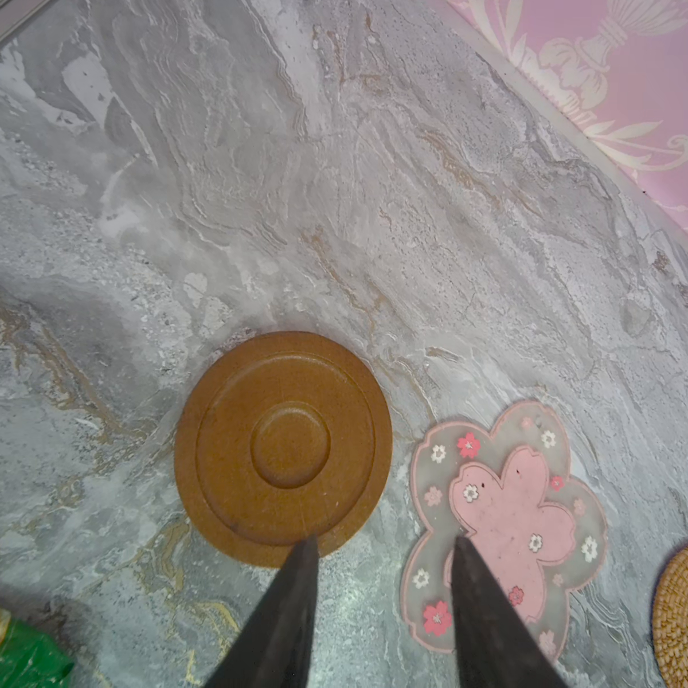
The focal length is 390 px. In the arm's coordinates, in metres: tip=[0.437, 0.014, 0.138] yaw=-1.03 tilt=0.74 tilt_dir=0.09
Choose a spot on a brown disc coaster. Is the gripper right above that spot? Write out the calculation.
Brown disc coaster: pixel (284, 436)
Going straight down, the gripper lands at: (303, 482)
Error right in the picture: about -0.011 m
Error up in the picture: about 0.022 m
Picture right, in the arm's axes = (cos(yaw), sin(yaw)) = (cos(-1.03), sin(-1.03)) = (0.515, -0.857)
Picture up, in the arm's axes = (-sin(yaw), cos(yaw)) = (0.857, 0.515)
Move = error right * picture right + error up * picture up = -0.011 * (0.515, -0.857) + 0.022 * (0.857, 0.515) = (0.013, 0.021) m
Target = tip + move = (0.437, 0.014) + (0.013, 0.021) = (0.450, 0.035) m
Distance to move = sqrt(0.013^2 + 0.021^2) = 0.025 m
Lined up (within 0.02 m)? 0.025 >= 0.02, so no
